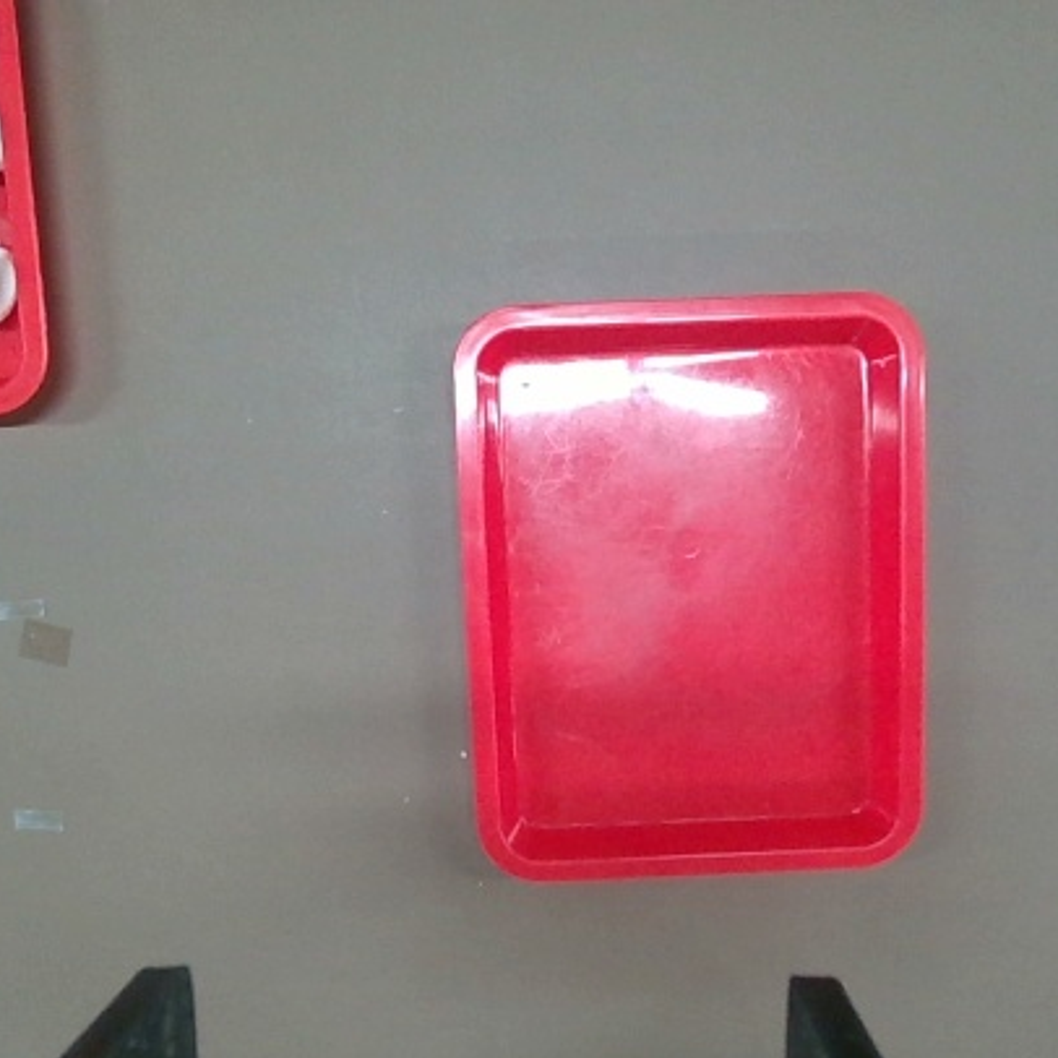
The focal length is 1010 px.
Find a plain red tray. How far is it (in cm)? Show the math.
Position in the image: (691, 470)
Edge pixels: (686, 300), (710, 870)
Span in the image = √((710 − 686)² + (870 − 300)²) = 571 px
True span ≈ 33.1 cm
Depth = focal length × true span ÷ span in the image = 1010 × 33.1 ÷ 571 = 58.5 cm
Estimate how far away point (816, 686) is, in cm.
61.6
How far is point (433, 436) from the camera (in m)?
0.60
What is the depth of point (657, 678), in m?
0.61
